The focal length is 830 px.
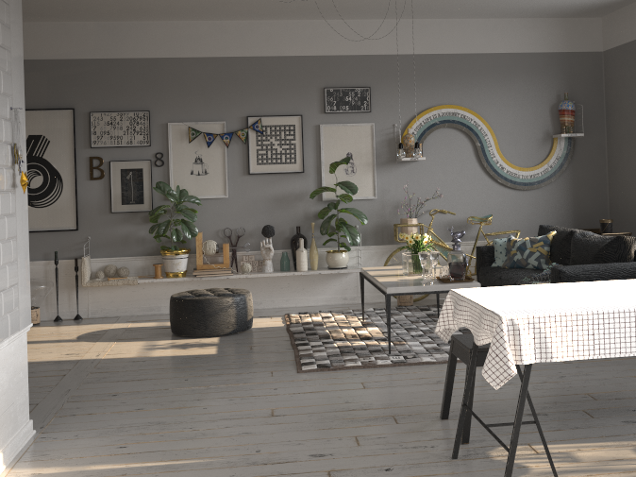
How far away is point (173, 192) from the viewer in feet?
26.8

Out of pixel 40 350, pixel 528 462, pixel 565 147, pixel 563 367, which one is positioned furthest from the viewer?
pixel 565 147

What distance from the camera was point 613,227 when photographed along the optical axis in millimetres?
8968

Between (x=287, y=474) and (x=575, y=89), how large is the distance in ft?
21.2

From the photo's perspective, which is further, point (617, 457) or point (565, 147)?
point (565, 147)

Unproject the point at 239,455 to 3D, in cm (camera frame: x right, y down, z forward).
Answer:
(-38, 104, 417)

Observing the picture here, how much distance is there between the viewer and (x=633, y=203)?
8458mm

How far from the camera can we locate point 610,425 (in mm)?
4341

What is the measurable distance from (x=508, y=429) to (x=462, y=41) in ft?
17.9

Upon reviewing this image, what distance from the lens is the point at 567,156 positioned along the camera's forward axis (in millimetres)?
8950

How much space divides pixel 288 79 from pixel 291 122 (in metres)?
0.45

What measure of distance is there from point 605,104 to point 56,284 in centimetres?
609

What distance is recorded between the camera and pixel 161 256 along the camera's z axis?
8474 millimetres

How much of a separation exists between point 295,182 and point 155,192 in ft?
4.73

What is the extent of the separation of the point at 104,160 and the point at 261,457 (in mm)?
5187

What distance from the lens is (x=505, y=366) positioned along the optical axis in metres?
3.12

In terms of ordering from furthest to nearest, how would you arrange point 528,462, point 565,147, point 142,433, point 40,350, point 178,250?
point 565,147 → point 178,250 → point 40,350 → point 142,433 → point 528,462

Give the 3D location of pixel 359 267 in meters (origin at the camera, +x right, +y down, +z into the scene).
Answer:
(0.43, 0.30, 8.68)

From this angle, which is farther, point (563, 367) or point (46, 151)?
point (46, 151)

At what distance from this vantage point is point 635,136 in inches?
327

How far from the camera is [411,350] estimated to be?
248 inches

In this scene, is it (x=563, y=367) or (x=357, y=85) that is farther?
(x=357, y=85)

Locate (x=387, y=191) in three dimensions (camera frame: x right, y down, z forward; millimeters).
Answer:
(738, -502, 8846)
